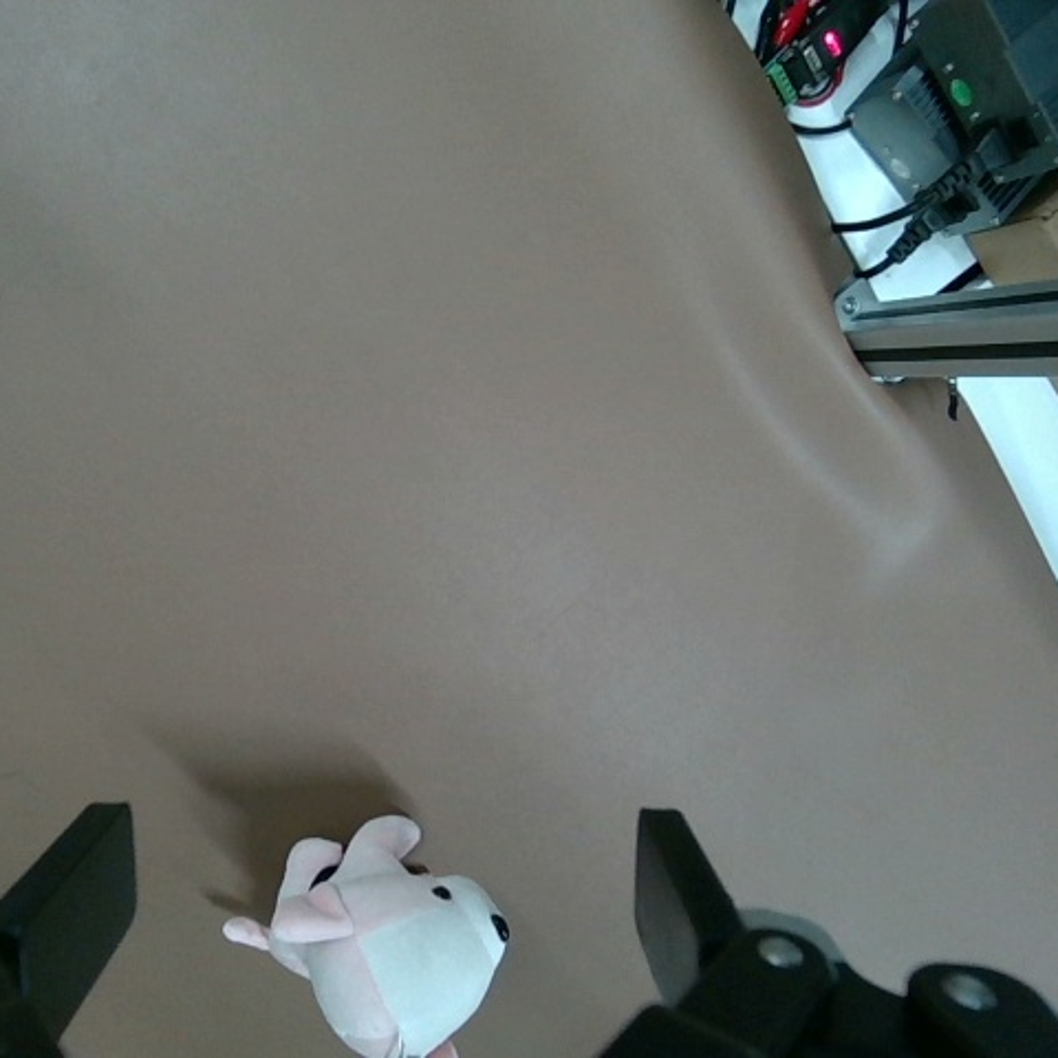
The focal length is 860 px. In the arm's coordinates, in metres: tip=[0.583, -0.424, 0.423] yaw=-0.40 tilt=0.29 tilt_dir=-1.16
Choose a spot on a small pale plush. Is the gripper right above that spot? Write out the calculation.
Small pale plush: pixel (397, 948)
Where the gripper would land: (289, 463)
Offset right in the image ~ 0.028 m
Offset up in the image ~ -0.214 m
Image right, in the arm's axes = (cos(yaw), sin(yaw)) = (cos(-0.40), sin(-0.40)) = (0.921, -0.389)
Image up, in the arm's axes = (-sin(yaw), cos(yaw)) = (0.389, 0.921)
Move = offset right * image right + offset up * image up = 0.028 * (0.921, -0.389) + (-0.214) * (0.389, 0.921) = (-0.057, -0.208) m
Goal = tip + move = (0.583, -0.424) + (-0.057, -0.208) = (0.526, -0.632) m
Distance to move = sqrt((-0.057)**2 + (-0.208)**2) = 0.216 m
Lined up (within 0.02 m)? 0.216 >= 0.02, so no
